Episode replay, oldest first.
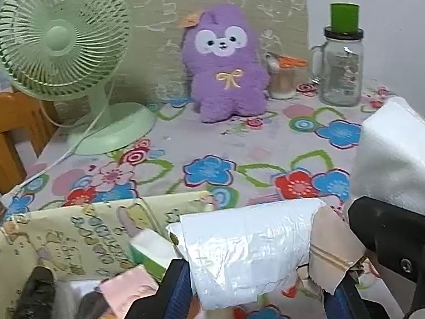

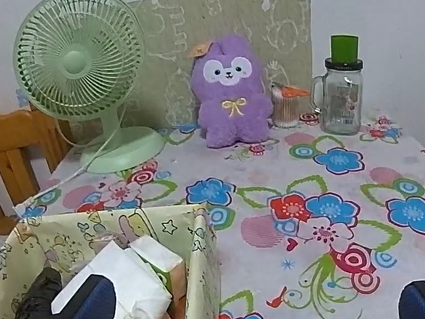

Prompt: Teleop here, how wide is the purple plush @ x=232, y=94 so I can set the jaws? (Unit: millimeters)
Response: Best guess: 127 millimetres.

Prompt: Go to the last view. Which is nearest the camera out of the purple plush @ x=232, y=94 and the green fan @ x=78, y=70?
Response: The green fan, by the look of it.

